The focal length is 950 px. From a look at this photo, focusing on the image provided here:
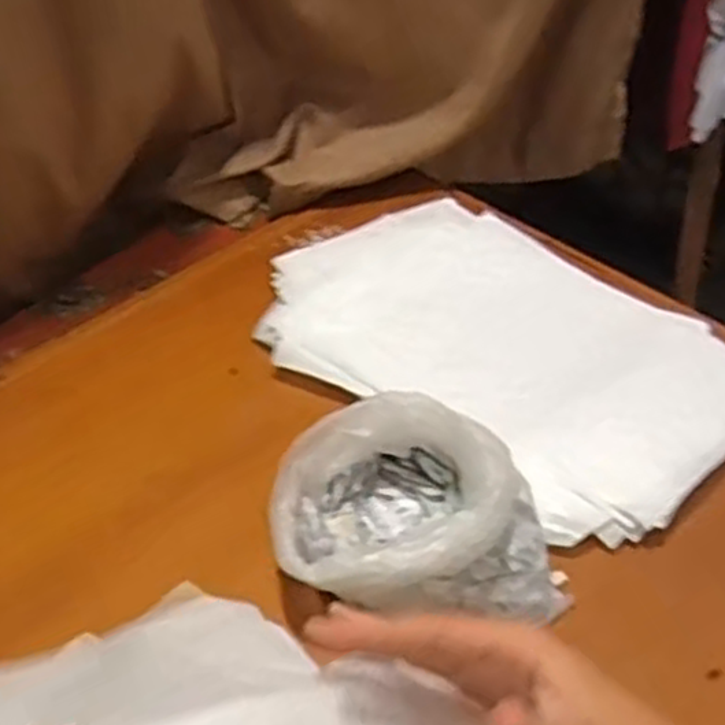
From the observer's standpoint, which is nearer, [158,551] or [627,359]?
[158,551]

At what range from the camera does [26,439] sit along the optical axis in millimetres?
824

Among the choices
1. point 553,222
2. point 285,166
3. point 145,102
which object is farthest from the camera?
point 553,222

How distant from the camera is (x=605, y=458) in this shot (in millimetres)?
751

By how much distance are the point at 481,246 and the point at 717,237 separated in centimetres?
100.6

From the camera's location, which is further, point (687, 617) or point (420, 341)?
point (420, 341)

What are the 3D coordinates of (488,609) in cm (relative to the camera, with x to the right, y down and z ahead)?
(8.6, 16.9, 65.9)

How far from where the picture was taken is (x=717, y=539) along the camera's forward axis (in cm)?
71.6

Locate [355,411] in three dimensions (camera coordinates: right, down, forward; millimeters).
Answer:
(-5, 36, 690)

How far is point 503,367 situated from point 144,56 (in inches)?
17.38

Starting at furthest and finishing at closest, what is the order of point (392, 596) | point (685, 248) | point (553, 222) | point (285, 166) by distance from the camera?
point (553, 222) → point (685, 248) → point (285, 166) → point (392, 596)

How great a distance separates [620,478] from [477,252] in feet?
0.999

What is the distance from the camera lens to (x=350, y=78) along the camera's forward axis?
1.036 m

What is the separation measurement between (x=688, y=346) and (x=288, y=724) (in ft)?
1.937

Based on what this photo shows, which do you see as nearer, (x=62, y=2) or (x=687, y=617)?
(x=687, y=617)

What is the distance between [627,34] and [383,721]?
0.984 metres

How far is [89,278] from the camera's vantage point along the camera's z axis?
3.411ft

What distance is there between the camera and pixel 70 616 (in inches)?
28.57

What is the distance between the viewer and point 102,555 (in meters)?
0.758

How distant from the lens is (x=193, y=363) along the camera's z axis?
880 mm

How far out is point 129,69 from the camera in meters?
0.875

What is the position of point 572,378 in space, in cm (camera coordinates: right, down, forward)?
(18.1, 1.4, 82.7)

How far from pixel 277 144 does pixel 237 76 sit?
8.5 cm
